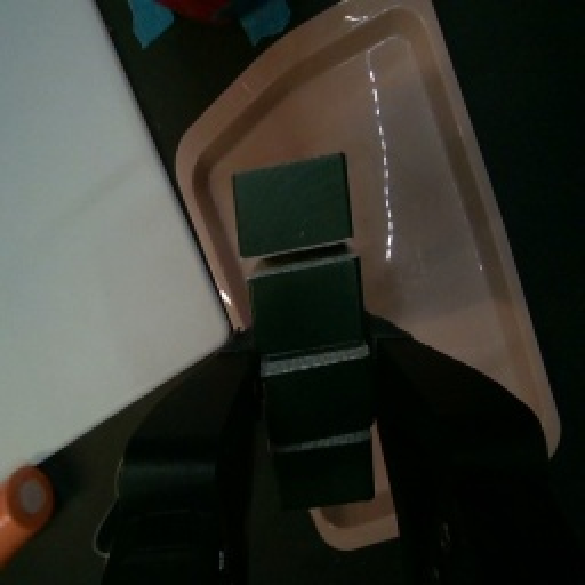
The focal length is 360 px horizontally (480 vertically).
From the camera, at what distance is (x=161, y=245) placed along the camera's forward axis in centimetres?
22.6

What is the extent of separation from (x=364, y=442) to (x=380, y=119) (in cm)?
14.4

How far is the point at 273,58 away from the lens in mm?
196

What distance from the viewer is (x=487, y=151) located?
197 millimetres

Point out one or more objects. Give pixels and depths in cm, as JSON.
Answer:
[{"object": "pink tray", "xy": [449, 241], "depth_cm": 20.5}]

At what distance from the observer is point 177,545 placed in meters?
0.07

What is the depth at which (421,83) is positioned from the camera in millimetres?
195

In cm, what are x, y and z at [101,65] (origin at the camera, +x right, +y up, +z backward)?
(-11.7, 10.3, -21.4)

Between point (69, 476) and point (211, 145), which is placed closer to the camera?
point (211, 145)

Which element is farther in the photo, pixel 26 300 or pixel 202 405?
pixel 26 300

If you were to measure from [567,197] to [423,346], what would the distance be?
0.15m

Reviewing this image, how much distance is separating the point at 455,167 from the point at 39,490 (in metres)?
0.33

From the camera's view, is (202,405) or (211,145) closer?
(202,405)

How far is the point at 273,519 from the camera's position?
0.25 m

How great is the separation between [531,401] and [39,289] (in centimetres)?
31.8

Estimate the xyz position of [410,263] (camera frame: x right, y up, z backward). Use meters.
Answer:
(0.068, 0.013, -0.210)

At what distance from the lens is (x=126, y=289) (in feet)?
0.77

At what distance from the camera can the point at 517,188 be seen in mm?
198
